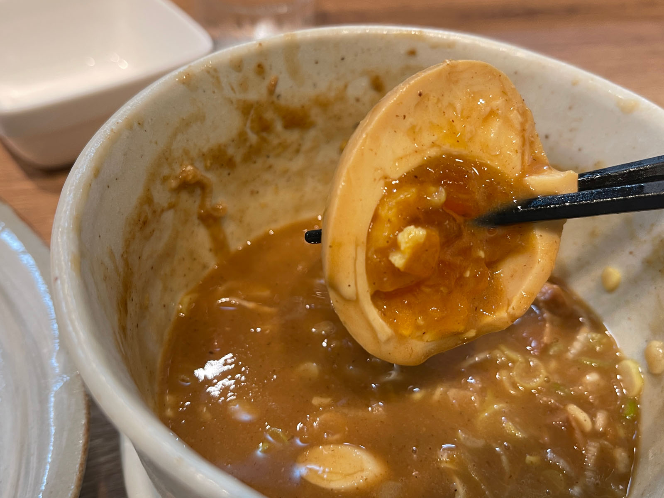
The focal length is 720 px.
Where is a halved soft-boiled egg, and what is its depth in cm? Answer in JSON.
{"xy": [433, 212], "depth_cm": 12.2}
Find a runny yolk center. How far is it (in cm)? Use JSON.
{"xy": [441, 247], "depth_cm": 12.3}
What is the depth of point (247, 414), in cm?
12.9
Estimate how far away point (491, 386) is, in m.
0.138
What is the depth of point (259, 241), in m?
0.163
